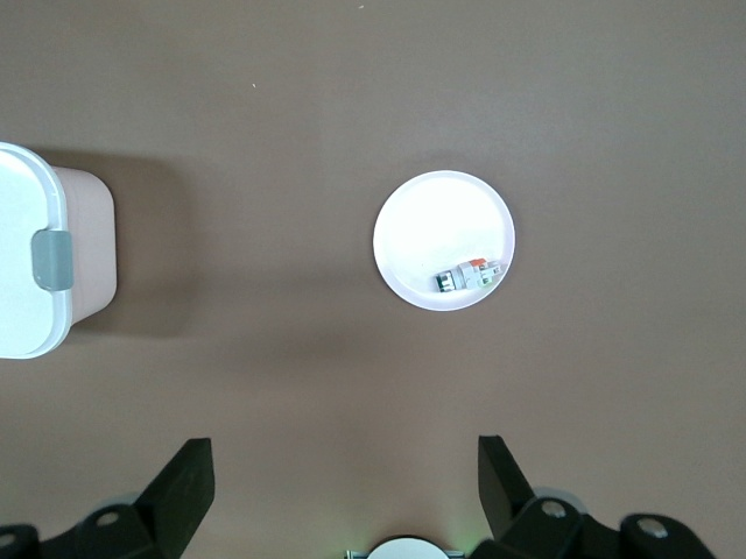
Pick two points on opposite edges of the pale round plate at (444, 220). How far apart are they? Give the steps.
Physical size ≈ 18.1 cm
Edges: (413, 303), (475, 179)
Size in pixels = √((475 − 413)² + (303 − 179)²) = 139 px
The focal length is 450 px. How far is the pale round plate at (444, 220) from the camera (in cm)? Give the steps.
Depth = focal length × physical size ÷ size in pixels = 450 × 18.1 ÷ 139 = 58.6 cm
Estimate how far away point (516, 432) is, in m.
0.649
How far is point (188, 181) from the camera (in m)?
0.609
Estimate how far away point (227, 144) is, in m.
0.597
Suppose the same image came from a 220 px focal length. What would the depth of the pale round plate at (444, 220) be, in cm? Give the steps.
Depth = focal length × physical size ÷ size in pixels = 220 × 18.1 ÷ 139 = 28.6 cm
